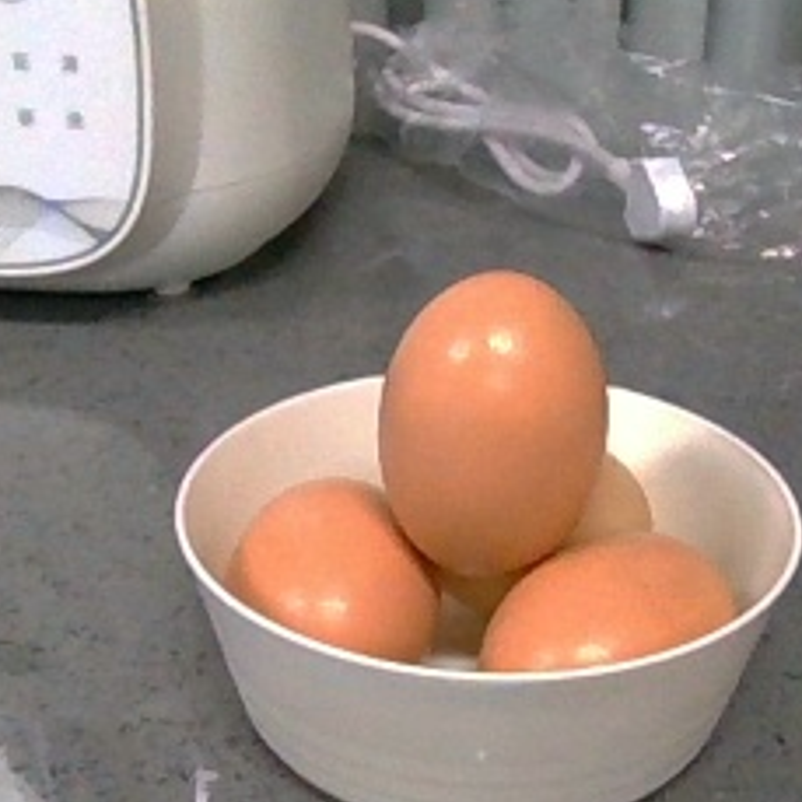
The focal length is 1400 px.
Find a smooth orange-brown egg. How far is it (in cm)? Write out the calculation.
Pixel: (625, 597)
Endpoints: (487, 632), (718, 574)
Apparent span = √((718 − 487)² + (632 − 574)²) = 238 px
Actual span ≈ 4.4 cm
Depth = focal length × actual span ÷ apparent span = 1400 × 4.4 ÷ 238 = 25.9 cm
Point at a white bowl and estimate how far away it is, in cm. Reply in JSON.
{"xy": [415, 744], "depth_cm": 23.3}
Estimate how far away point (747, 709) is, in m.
0.287
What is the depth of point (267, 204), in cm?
46.9
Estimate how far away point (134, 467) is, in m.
0.376
